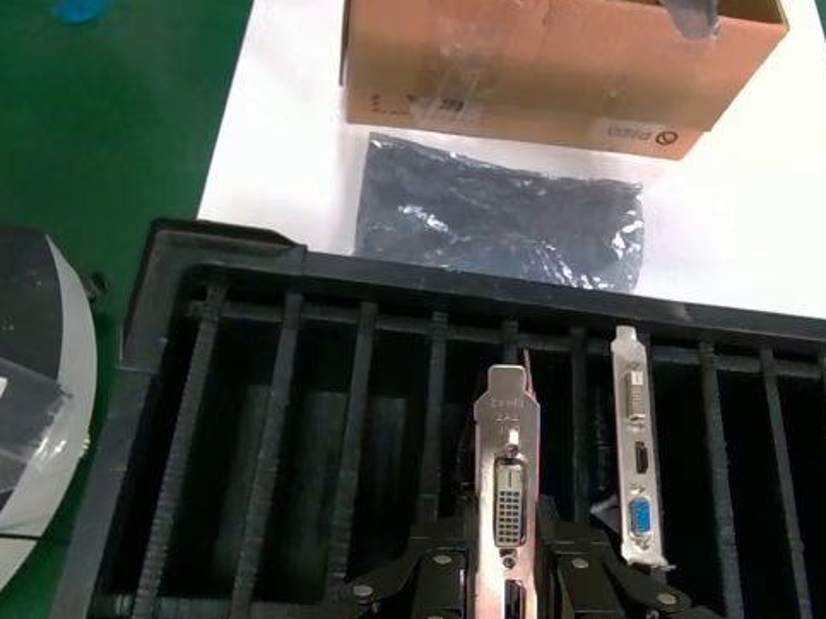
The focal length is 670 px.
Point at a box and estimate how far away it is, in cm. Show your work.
Pixel: (493, 21)
Endpoints: (349, 4), (778, 4)
Apparent size = 778 - 349 = 429 px
Real size ~ 31.0 cm
Distance from the camera = focal length * real size / apparent size = 670 * 31.0 / 429 = 48.4 cm
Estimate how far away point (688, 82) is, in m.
0.51
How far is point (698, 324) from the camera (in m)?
0.37
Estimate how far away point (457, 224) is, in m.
0.53
